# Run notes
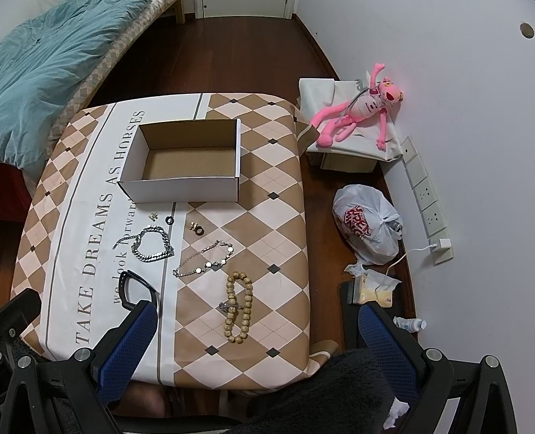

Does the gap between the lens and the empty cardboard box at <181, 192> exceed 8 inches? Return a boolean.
True
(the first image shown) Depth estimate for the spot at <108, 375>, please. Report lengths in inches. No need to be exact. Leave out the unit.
2
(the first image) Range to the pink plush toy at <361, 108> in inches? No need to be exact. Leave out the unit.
31
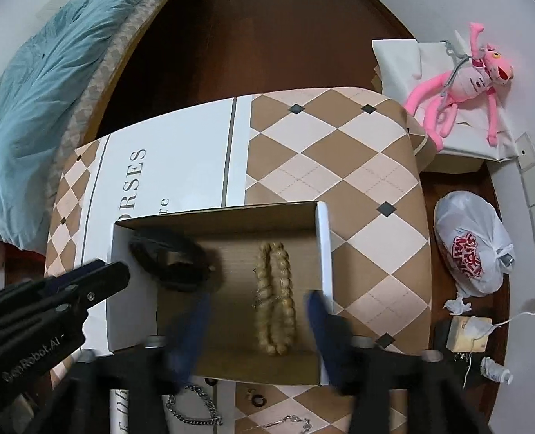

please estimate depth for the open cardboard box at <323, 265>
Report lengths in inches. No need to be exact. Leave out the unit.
5
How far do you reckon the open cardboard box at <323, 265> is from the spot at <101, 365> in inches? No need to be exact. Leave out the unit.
5
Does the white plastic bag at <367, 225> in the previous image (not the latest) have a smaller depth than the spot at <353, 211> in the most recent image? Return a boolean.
False
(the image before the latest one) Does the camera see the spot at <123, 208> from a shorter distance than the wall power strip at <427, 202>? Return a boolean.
True
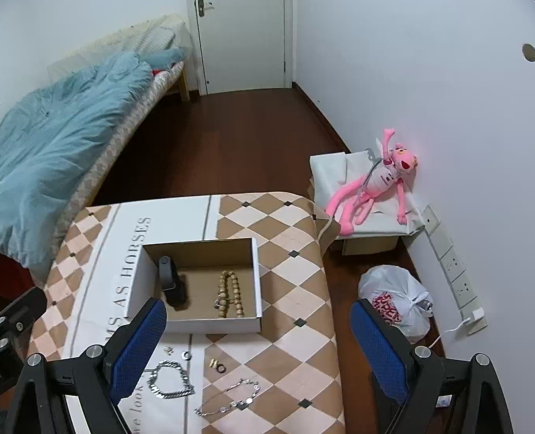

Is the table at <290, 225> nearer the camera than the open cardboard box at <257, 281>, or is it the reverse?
open cardboard box
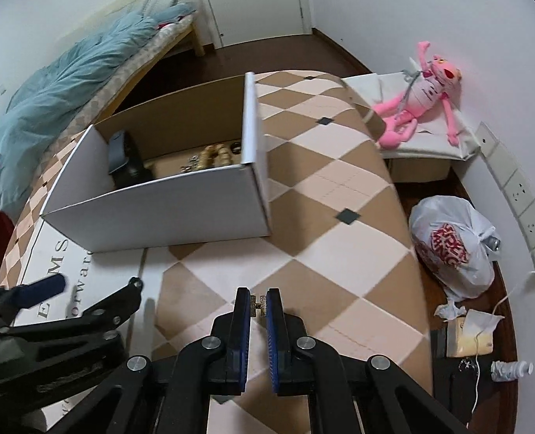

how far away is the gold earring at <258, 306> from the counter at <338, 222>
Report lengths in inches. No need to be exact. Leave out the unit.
3
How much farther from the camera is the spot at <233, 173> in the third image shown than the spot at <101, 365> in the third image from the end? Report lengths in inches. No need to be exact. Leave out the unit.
47
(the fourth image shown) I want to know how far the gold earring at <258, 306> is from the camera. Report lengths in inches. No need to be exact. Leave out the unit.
5
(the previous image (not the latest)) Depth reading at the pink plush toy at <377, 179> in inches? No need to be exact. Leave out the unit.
31
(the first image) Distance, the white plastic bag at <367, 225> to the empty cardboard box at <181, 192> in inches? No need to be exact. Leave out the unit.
22
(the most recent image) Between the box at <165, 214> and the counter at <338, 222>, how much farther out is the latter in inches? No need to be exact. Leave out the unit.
1
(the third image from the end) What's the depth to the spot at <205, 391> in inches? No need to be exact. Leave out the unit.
8
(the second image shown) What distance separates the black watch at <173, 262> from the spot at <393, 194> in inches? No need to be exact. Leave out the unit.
9
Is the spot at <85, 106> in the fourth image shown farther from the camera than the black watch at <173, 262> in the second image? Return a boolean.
True
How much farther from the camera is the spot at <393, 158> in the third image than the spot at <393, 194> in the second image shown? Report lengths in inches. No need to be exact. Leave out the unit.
21
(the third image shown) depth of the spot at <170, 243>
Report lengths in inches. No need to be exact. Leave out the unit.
13
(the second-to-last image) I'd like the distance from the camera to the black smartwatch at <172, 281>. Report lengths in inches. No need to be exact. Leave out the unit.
12
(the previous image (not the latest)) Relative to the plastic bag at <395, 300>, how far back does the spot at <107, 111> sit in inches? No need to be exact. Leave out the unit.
5
